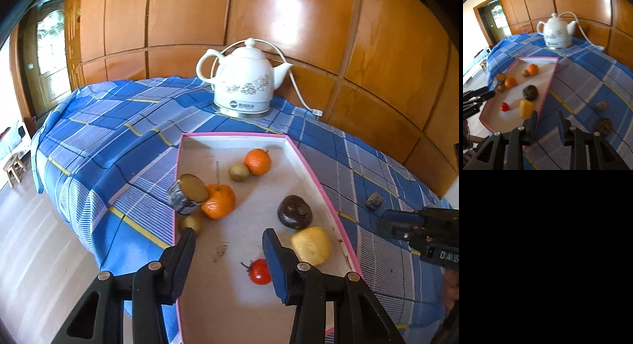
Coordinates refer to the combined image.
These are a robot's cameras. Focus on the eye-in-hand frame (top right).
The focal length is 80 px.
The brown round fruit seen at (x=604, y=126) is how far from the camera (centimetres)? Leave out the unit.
12.7

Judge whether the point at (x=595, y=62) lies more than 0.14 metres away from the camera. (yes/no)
yes

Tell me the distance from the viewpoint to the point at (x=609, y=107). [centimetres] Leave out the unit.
17.2

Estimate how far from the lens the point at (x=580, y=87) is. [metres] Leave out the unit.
0.225

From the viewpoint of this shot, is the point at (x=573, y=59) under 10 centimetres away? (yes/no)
no

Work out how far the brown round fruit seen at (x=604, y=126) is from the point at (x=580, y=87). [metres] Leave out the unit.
0.131

